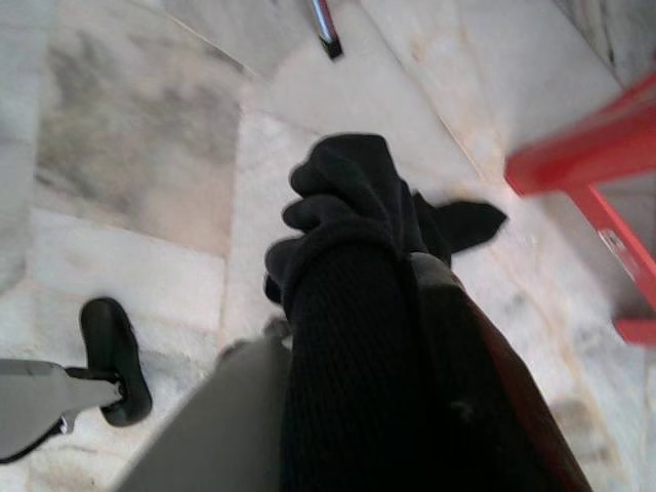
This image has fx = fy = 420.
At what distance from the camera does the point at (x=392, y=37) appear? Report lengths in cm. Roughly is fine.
Estimated at 64 centimetres.
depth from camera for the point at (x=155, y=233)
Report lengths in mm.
Approximately 642 millimetres.
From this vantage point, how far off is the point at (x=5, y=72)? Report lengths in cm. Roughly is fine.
Somewhere near 65 centimetres.
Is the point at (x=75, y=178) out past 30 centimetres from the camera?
yes
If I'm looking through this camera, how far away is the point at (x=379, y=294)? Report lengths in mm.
Depth: 72 millimetres.
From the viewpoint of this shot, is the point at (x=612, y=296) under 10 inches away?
no
